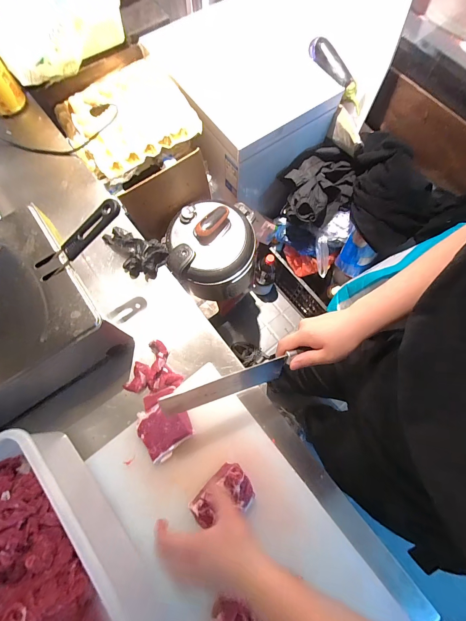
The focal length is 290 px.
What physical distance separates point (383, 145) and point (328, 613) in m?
1.022

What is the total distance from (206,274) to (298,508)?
57.5 centimetres

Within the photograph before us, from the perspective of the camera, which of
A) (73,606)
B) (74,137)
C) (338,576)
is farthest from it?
(74,137)

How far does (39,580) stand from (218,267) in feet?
2.238

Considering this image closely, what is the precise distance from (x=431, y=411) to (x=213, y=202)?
743 millimetres

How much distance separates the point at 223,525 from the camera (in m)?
0.380

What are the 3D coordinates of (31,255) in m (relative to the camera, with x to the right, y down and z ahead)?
(-0.331, -0.091, 0.473)

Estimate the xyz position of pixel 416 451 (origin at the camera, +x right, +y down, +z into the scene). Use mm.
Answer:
(180, 139, 282)

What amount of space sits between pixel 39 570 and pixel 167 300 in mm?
479

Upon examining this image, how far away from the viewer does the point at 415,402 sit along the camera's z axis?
0.305 meters

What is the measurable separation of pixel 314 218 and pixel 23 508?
38.14 inches

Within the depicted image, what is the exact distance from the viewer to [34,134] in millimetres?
748

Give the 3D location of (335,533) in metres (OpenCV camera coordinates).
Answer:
(0.178, 0.388, 0.499)

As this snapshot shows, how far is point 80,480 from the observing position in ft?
1.626

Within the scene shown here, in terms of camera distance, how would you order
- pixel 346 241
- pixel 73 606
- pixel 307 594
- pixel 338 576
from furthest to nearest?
pixel 346 241, pixel 338 576, pixel 73 606, pixel 307 594

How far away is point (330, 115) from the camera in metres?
0.860

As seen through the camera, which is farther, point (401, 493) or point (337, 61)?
point (337, 61)

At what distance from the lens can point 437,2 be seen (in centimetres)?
66.2

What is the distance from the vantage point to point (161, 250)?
62.9 cm

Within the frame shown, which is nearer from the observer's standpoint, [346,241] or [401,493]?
[401,493]

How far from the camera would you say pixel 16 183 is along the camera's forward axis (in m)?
0.830

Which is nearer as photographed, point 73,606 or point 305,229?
point 73,606

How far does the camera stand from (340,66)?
83.4cm
